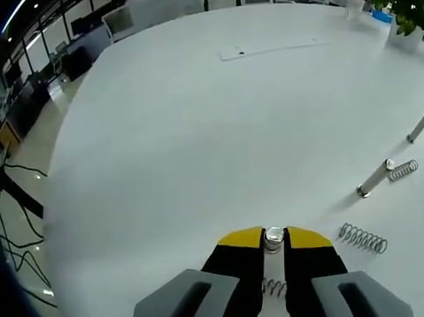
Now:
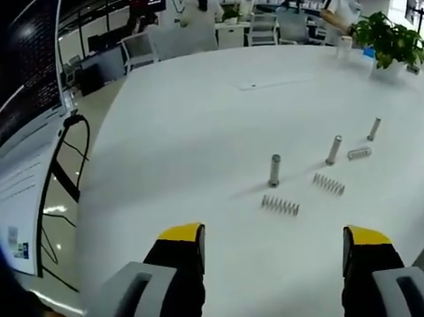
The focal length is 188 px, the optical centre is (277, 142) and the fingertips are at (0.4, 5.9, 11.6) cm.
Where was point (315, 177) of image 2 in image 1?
[343, 229]
